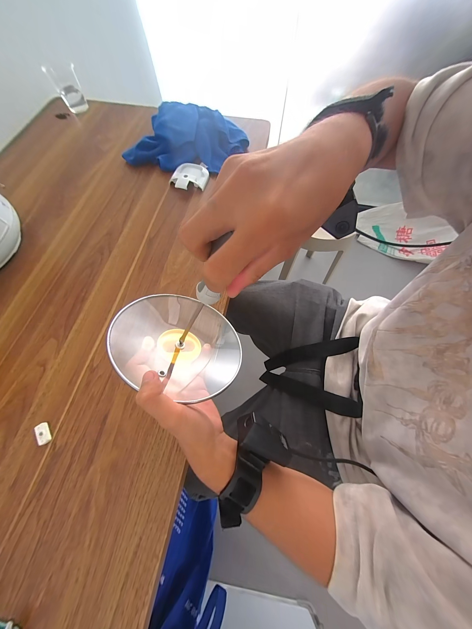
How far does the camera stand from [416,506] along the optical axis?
0.672 feet

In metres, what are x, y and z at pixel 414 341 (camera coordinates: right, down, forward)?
(0.215, 0.032, 0.247)

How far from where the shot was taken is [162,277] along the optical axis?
35.2cm

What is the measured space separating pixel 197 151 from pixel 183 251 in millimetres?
253

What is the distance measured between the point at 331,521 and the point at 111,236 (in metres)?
0.528

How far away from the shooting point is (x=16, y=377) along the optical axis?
0.296 meters

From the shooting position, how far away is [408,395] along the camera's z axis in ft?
0.837

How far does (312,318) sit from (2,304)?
0.583 metres

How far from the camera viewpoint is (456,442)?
0.183m

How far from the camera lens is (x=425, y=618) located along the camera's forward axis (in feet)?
0.508

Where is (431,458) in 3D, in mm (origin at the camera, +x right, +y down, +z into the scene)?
(194, 143, 204)

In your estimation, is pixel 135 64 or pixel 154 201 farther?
pixel 135 64

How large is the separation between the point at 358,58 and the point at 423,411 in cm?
134.7

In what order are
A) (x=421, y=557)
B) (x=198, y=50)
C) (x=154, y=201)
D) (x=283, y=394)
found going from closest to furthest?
1. (x=421, y=557)
2. (x=154, y=201)
3. (x=283, y=394)
4. (x=198, y=50)

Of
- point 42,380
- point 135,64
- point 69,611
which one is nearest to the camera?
point 69,611

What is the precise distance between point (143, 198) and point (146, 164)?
0.360ft

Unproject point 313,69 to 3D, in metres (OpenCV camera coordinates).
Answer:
(0.322, -1.020, 0.854)

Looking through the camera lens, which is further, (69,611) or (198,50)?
(198,50)

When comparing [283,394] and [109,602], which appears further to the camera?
[283,394]

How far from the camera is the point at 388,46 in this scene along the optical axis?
82.6cm

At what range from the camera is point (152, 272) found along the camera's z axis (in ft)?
1.170

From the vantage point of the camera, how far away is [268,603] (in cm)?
70.8

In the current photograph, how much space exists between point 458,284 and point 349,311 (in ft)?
0.923
